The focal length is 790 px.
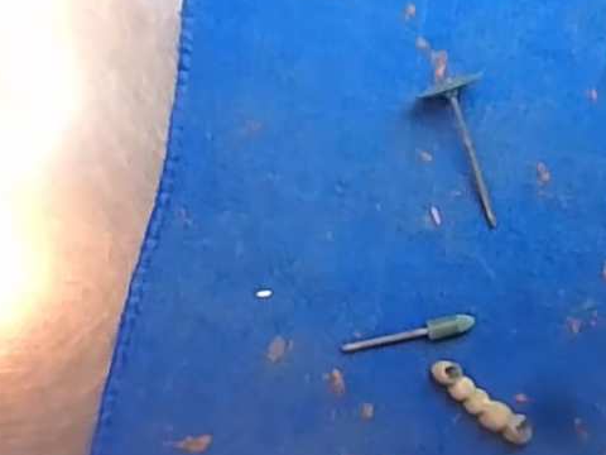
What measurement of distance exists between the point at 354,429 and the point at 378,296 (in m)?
0.04

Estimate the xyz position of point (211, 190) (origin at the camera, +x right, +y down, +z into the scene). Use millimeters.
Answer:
(-27, -11, 252)

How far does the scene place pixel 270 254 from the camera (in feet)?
0.82

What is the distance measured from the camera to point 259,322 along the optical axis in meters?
0.25

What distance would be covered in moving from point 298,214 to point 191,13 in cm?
6.9

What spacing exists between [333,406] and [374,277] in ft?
0.14

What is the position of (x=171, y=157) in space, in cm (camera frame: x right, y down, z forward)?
(-3.8, -2.0, 24.9)

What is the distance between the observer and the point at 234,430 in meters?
0.25

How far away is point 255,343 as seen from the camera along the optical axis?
249 mm

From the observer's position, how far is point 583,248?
0.24 meters

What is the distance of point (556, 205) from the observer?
0.24 meters

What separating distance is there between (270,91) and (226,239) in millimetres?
47

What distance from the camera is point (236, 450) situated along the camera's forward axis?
24.7 cm

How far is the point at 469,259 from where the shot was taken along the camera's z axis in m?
0.25

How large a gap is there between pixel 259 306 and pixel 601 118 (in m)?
0.12

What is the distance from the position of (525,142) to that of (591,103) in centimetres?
2.6

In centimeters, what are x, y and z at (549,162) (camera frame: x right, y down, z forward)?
(7.9, -2.1, 24.6)

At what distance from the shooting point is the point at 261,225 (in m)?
0.25
